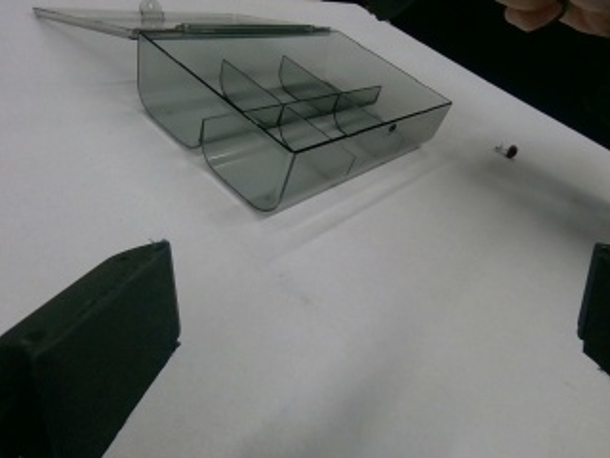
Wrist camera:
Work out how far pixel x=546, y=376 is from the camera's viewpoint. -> 195 millimeters
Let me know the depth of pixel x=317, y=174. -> 224 millimeters
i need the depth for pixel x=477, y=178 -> 331 millimeters
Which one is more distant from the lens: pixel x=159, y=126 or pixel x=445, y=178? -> pixel x=445, y=178
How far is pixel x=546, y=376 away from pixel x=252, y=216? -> 169 millimeters
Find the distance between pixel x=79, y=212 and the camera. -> 189 millimeters
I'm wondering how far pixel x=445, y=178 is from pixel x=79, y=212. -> 244 millimeters
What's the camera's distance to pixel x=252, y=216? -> 219 millimeters
